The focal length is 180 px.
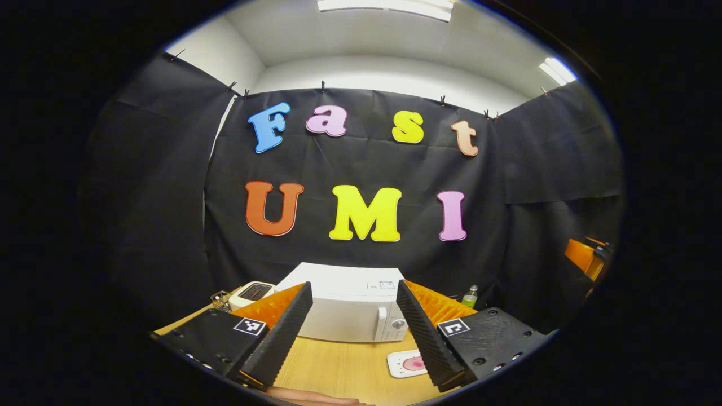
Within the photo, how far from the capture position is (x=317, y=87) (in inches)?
34.02

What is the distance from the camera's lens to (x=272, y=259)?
763mm

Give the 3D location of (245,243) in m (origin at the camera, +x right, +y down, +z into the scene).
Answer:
(-0.565, 0.216, 0.750)

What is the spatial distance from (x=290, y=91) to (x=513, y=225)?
1601 millimetres

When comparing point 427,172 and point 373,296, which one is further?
point 427,172

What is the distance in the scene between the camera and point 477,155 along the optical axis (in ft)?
2.871

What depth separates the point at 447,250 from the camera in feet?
2.677

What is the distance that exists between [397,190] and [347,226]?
0.997 feet

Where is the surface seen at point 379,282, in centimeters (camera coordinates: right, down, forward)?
(6.8, 28.0, 52.9)

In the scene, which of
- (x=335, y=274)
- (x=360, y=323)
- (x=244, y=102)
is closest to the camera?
(x=360, y=323)

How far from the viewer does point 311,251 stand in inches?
31.14

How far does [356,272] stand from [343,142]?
2.226 ft

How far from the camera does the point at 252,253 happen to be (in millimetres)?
753

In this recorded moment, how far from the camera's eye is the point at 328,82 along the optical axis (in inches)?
34.42

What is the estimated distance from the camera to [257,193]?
0.783 m

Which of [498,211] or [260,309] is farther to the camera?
[498,211]

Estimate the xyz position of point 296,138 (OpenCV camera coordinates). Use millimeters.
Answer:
(-317, -389, 830)

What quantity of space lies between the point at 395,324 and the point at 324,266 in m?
0.376

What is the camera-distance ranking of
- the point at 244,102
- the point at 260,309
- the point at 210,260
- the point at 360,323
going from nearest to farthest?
1. the point at 260,309
2. the point at 360,323
3. the point at 210,260
4. the point at 244,102

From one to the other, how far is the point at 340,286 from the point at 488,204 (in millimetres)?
903

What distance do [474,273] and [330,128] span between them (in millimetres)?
1194

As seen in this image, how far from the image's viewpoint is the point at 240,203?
76.1 cm

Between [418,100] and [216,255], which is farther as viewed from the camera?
[418,100]
